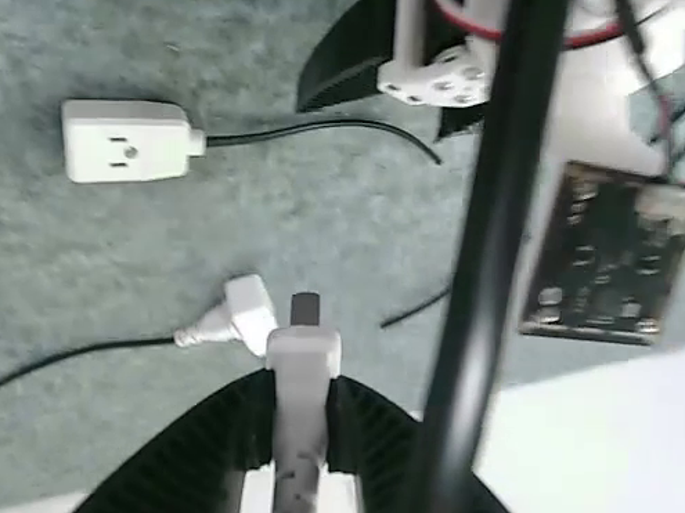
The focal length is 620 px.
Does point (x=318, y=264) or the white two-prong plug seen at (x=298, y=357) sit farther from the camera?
point (x=318, y=264)
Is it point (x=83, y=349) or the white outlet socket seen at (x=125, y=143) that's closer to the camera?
the white outlet socket seen at (x=125, y=143)
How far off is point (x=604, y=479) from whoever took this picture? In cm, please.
approximately 52.5cm
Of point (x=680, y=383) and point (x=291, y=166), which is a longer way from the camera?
point (x=680, y=383)
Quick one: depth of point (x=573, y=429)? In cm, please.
approximately 55.1cm
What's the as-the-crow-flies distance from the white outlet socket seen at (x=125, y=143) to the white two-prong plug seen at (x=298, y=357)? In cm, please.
approximately 16.7cm
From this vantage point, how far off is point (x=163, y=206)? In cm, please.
approximately 31.8cm
